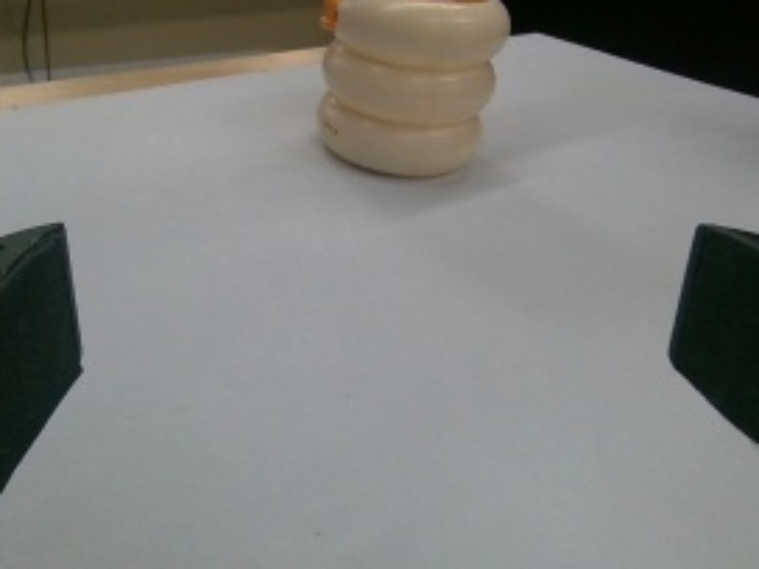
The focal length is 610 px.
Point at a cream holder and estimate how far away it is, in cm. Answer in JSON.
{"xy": [406, 62], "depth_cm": 32.1}
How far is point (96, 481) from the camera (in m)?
0.176
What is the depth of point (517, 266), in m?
0.293
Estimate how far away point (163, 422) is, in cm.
19.6
